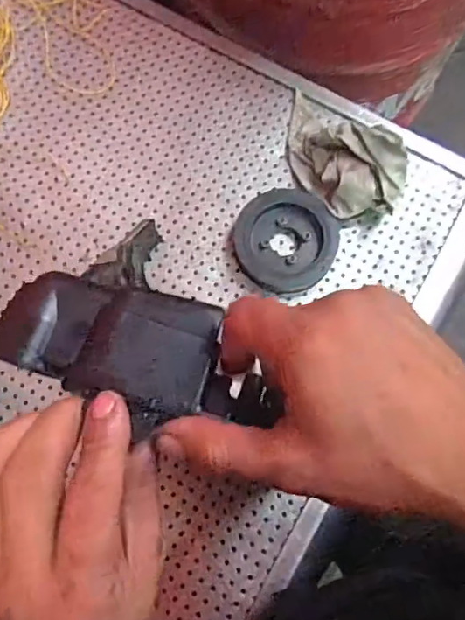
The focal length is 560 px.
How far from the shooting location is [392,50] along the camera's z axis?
2.873 ft

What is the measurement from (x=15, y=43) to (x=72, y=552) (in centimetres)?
82.5

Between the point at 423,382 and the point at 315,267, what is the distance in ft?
1.820

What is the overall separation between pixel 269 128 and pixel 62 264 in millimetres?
356

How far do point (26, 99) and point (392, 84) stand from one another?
0.601m

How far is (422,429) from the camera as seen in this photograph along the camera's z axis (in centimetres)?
20.8

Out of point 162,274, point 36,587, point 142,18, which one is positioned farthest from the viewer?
point 142,18

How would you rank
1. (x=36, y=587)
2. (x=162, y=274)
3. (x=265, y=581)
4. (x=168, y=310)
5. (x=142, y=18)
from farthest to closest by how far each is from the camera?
(x=142, y=18) > (x=162, y=274) > (x=265, y=581) > (x=168, y=310) > (x=36, y=587)

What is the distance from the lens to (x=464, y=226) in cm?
77.9

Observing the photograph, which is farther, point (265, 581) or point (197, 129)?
point (197, 129)

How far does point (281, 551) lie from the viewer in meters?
0.654

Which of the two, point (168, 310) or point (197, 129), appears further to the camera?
point (197, 129)

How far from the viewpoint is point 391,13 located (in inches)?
31.41

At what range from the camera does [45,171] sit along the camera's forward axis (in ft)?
2.596

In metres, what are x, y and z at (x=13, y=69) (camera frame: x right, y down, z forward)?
(-0.320, -0.352, 0.817)

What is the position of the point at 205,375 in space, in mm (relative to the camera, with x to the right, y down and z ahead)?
(-13, 31, 262)

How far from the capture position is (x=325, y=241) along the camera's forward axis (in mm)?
763

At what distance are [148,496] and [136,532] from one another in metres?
0.016

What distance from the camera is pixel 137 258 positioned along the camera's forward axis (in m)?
0.724

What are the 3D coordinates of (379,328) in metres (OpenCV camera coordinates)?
(0.058, 0.007, 0.223)

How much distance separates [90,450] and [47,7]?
83.0 centimetres

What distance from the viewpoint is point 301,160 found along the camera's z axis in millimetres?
790

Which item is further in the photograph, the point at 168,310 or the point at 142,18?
the point at 142,18
